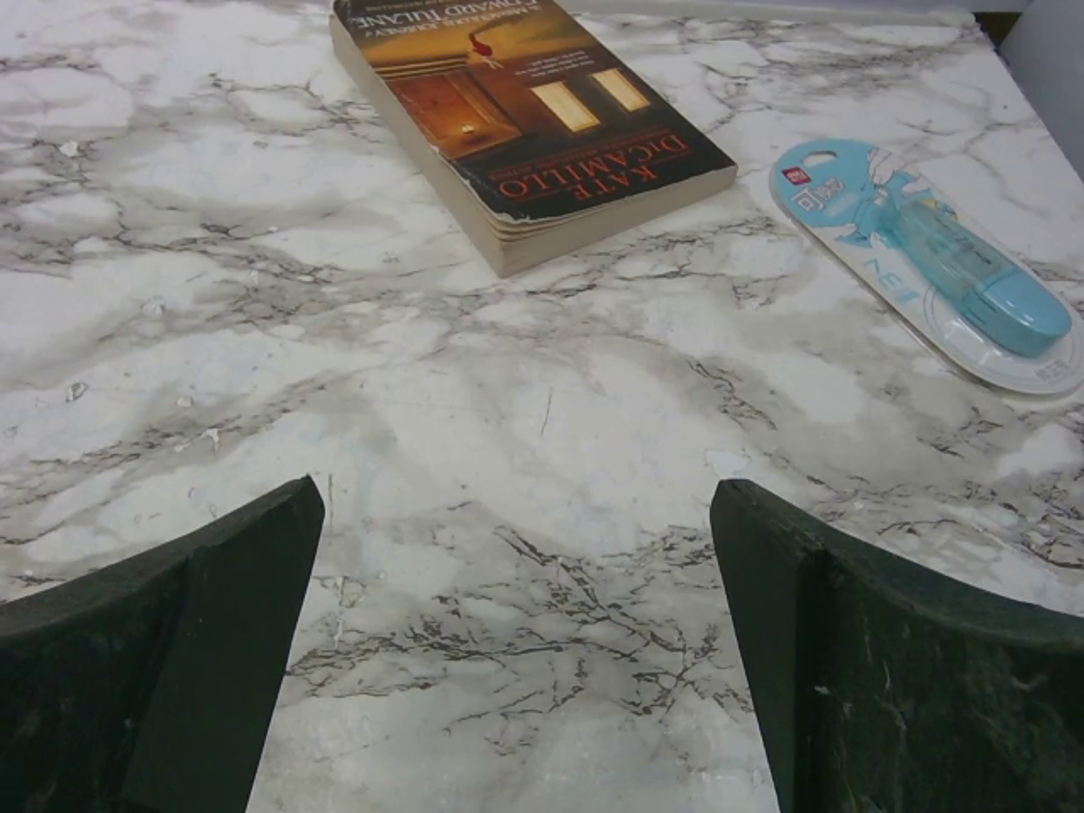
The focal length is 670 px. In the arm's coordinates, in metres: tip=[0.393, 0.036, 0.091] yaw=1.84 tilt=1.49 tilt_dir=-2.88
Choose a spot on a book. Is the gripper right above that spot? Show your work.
Book: at (525, 110)
Spot straight below the gripper: (514, 605)
Offset right in the picture ~ 0.003 m
Offset up in the picture ~ 0.234 m
Picture right, in the arm's axes = (cos(yaw), sin(yaw)) = (cos(1.84), sin(1.84)) = (-0.266, 0.964)
Picture up, in the arm's axes = (-sin(yaw), cos(yaw)) = (-0.964, -0.266)
Move = offset right * picture right + offset up * picture up = 0.003 * (-0.266, 0.964) + 0.234 * (-0.964, -0.266) = (-0.226, -0.059) m
Target = tip + move = (0.393, 0.036) + (-0.226, -0.059) = (0.167, -0.023) m
Length of the move = sqrt((-0.226)**2 + (-0.059)**2) = 0.234 m
Lined up (within 0.02 m)? 0.234 >= 0.02, so no
